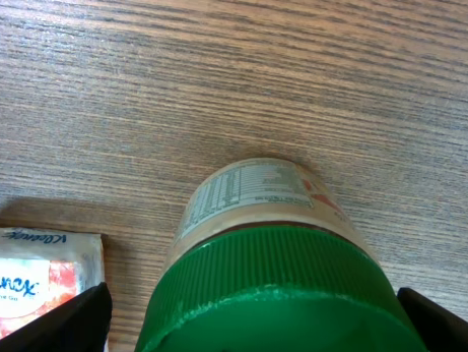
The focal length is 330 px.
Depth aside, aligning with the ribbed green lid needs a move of 0.004 m to the right and 0.027 m up.
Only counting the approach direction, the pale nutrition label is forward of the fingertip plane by 0.028 m.
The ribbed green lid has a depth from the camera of 0.061 m.
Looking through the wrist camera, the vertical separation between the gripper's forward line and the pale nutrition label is 0.026 m up.
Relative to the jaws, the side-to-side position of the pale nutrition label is 0.005 m to the right.
